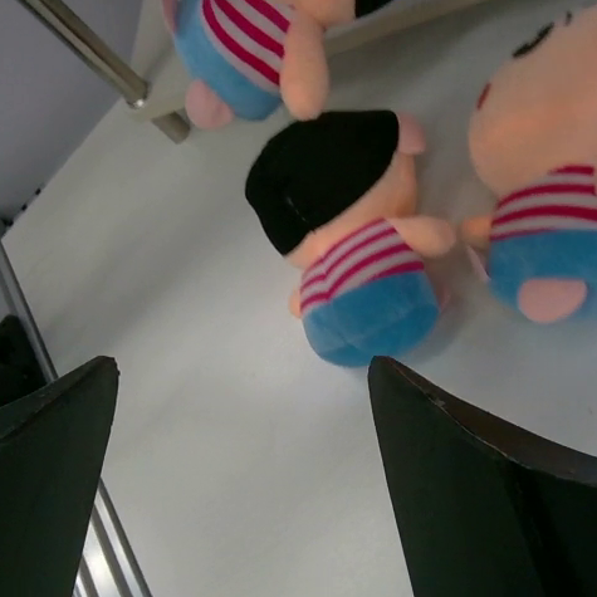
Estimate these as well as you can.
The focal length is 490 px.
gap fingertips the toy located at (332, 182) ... 7.1 in
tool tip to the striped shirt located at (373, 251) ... 6.4 in
